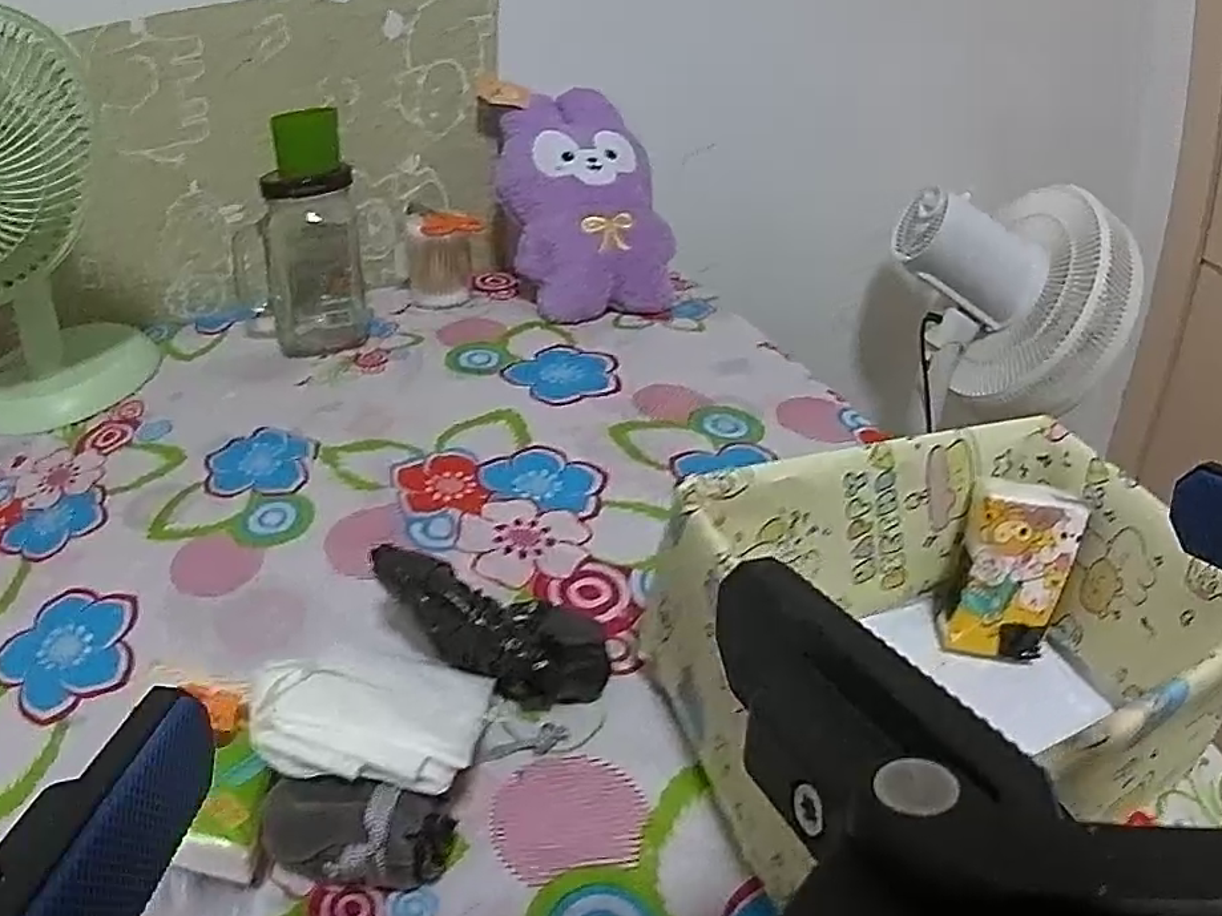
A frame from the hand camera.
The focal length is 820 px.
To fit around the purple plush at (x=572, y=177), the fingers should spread 5 inches.
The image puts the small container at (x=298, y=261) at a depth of 23 inches.
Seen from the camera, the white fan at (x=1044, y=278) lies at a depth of 29 inches.
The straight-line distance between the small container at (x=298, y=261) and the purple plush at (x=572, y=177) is 9 inches.
